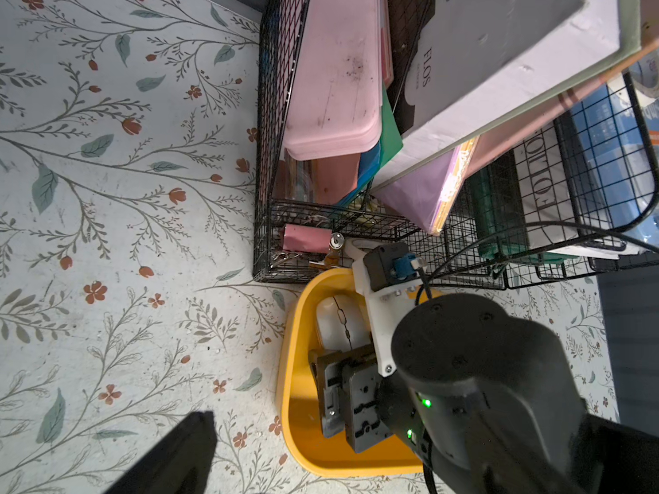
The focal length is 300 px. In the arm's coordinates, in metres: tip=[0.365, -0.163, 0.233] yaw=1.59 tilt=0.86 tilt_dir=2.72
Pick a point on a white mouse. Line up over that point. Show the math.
White mouse: at (341, 324)
Where the gripper would land: (234, 373)
Gap right in the image ≈ 0.084 m
Gap up in the image ≈ 0.041 m
Image right, in the arm's axes = (cos(yaw), sin(yaw)) = (cos(1.59), sin(1.59)) = (-0.019, 1.000)
Image up, in the arm's axes = (-sin(yaw), cos(yaw)) = (-1.000, -0.019)
Move = gap right × image right + gap up × image up = 0.084 × (-0.019, 1.000) + 0.041 × (-1.000, -0.019) = (-0.043, 0.083) m
Target = tip + move = (0.365, -0.163) + (-0.043, 0.083) = (0.322, -0.080) m
Length of the move = √((-0.043)² + 0.083²) = 0.093 m
Lined up before moving (within 0.02 m)? 0.093 ≥ 0.02, so no
